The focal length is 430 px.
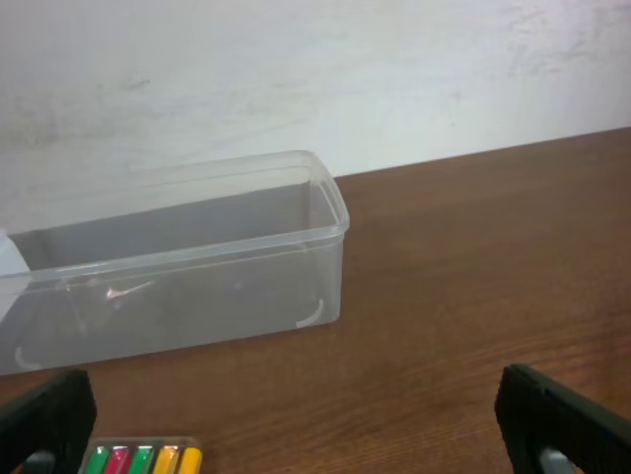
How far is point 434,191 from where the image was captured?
592mm

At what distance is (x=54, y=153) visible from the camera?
21.32 inches

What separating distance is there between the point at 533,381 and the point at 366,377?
245mm

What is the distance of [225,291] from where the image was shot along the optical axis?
32.3cm

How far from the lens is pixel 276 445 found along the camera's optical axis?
273 mm

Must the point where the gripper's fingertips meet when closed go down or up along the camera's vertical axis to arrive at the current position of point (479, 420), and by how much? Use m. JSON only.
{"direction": "down", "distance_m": 0.086}

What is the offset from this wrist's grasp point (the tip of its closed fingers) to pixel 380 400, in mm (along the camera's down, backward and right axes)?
(80, -204, 50)

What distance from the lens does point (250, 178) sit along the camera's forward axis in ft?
1.623

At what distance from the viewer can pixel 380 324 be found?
0.367 metres

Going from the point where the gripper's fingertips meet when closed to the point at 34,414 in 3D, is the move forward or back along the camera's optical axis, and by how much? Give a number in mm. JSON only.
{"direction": "back", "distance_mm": 22}

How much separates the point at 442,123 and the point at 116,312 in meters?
0.548

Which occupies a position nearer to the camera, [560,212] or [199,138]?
[560,212]

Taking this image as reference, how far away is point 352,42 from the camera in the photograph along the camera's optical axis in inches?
22.92

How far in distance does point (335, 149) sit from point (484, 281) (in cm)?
31.8

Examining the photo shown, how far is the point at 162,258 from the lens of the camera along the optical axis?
294 mm

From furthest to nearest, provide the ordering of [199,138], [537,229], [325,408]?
[199,138] → [537,229] → [325,408]

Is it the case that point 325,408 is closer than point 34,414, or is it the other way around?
point 34,414

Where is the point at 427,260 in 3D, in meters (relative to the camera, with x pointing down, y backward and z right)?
(0.024, -0.447, 0.116)

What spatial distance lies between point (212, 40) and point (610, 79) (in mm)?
641

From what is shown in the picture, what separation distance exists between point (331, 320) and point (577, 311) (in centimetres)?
20.7

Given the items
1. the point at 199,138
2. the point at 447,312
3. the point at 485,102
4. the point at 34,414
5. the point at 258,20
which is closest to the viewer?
the point at 34,414

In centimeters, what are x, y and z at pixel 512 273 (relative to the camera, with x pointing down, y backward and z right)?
(3.5, -41.9, 19.0)

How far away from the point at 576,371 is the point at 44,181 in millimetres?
625

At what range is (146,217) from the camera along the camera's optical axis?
0.515 metres

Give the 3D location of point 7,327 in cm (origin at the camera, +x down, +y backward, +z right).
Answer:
(6.7, -30.6, -23.0)

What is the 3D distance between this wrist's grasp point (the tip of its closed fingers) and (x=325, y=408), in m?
0.219
